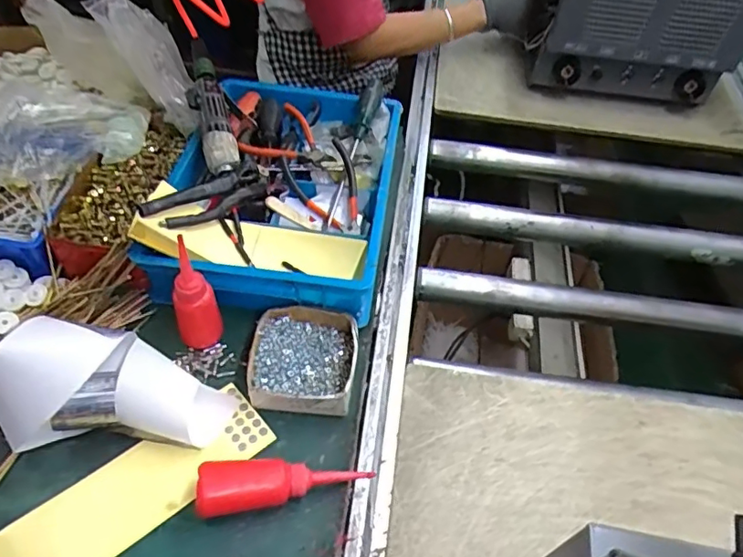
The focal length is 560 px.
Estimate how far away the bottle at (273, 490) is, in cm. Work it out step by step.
Edge pixels: (196, 490), (374, 476)
Actual span across the line of sight: about 17.4 cm
Span in the image = sqrt((374 - 196)^2 + (490 - 476)^2) = 179 px
Depth = focal length * actual span / span in the image = 560 * 17.4 / 179 = 54.4 cm
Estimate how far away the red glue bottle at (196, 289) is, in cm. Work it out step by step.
Edge pixels: (178, 234), (211, 347)
Actual span across the line of sight: about 12.8 cm
Span in the image = sqrt((211 - 178)^2 + (347 - 234)^2) = 118 px
Depth = focal length * actual span / span in the image = 560 * 12.8 / 118 = 60.7 cm
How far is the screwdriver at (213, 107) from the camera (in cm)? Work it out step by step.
Edge pixels: (192, 40), (229, 172)
Actual span across the line of sight: about 18.6 cm
Span in the image = sqrt((229 - 192)^2 + (172 - 40)^2) = 137 px
Depth = focal length * actual span / span in the image = 560 * 18.6 / 137 = 76.0 cm
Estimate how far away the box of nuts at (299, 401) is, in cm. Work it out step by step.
Edge pixels: (248, 360), (357, 360)
Actual span across the line of sight: about 12.2 cm
Span in the image = 357 - 248 = 109 px
Depth = focal length * actual span / span in the image = 560 * 12.2 / 109 = 62.7 cm
